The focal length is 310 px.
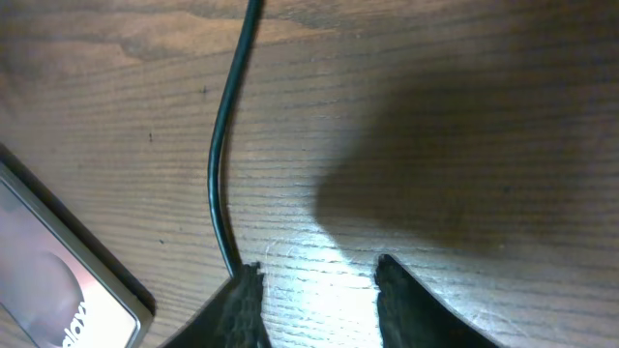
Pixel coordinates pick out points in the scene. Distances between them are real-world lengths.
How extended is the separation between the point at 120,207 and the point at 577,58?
0.656ft

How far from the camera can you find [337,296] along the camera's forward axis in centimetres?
12.7

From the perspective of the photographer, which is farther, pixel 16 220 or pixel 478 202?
pixel 16 220

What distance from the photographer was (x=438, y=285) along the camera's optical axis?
0.11m

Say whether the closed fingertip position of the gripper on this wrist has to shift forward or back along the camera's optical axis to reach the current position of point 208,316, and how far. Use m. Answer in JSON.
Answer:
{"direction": "back", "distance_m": 0.028}

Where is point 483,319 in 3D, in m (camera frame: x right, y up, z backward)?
(0.062, -0.052, -0.109)

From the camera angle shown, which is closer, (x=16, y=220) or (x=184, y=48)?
(x=184, y=48)

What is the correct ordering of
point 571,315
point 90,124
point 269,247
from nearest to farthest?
1. point 571,315
2. point 269,247
3. point 90,124

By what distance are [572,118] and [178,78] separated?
151 millimetres

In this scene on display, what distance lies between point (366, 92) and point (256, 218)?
0.228 ft

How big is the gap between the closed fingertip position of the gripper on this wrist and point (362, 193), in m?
0.04

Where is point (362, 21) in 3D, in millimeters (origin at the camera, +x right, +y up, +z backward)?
(20, 55, -114)

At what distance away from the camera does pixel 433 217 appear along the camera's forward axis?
11.2 centimetres

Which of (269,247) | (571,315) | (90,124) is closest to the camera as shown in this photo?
(571,315)

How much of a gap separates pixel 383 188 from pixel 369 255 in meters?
0.03

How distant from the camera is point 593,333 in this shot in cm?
9.8

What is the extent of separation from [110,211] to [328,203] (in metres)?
0.12

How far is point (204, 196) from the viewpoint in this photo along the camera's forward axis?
14.5 cm

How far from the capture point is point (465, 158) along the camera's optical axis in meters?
0.11

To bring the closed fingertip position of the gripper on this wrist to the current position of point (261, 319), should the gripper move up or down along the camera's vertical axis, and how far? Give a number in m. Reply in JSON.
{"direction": "down", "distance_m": 0.031}

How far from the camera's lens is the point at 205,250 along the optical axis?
0.484 ft

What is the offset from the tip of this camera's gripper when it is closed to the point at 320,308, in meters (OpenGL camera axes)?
(0.006, -0.022, -0.035)

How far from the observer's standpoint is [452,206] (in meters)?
0.11

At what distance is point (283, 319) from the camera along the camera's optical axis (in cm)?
13.7

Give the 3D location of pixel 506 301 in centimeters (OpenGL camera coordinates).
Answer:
(6.8, -4.4, -10.6)

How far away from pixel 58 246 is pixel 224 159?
11.6 cm

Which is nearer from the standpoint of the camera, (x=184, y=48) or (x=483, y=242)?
(x=483, y=242)
